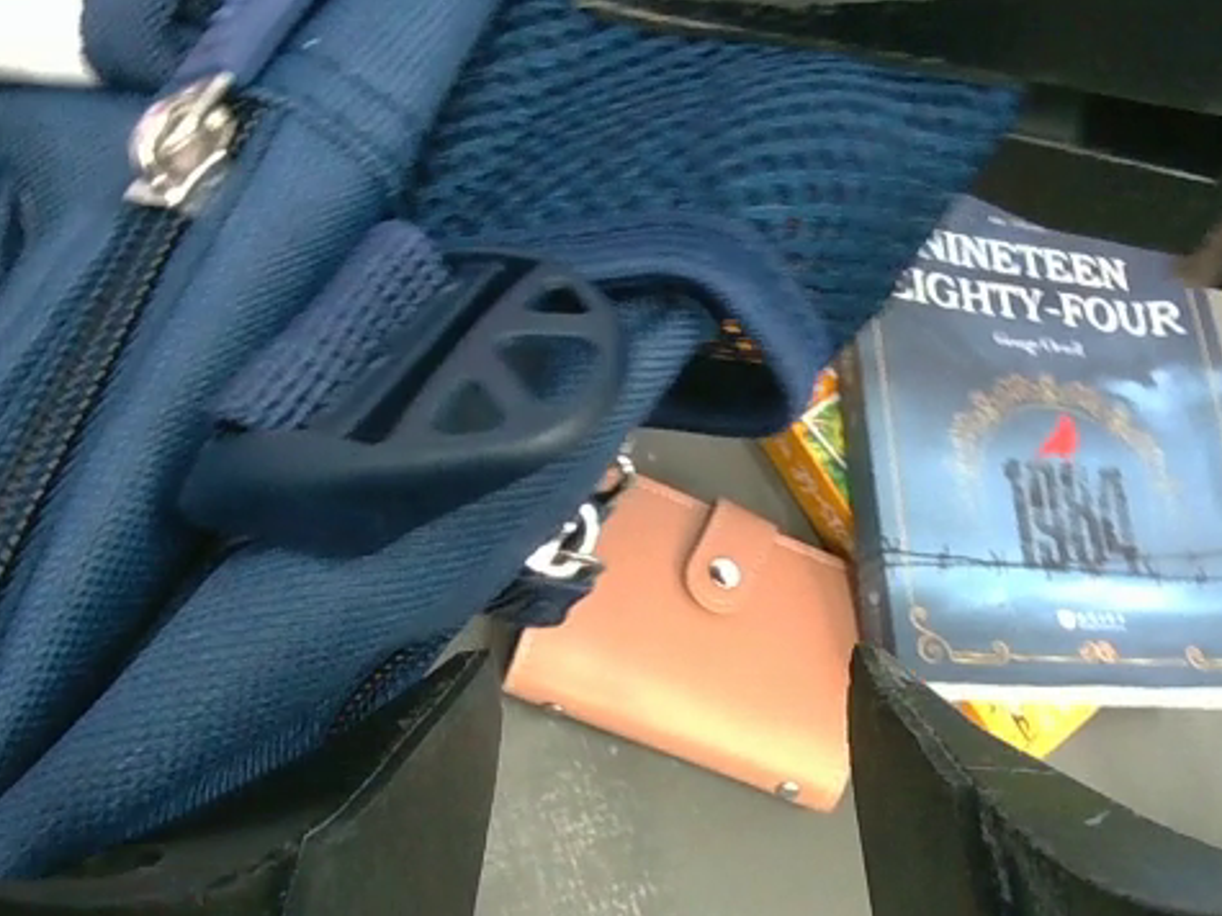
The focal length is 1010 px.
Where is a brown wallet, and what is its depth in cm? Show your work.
Pixel: (688, 652)
Edges: (667, 753), (757, 515)
Span in pixels = sqrt((757 - 667)^2 + (753 - 515)^2) = 254 px
Real span: about 7.9 cm
Distance = focal length * real span / span in pixels = 1010 * 7.9 / 254 = 31.4 cm
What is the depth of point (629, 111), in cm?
11.7
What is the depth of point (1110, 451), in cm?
34.5
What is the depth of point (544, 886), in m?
0.275
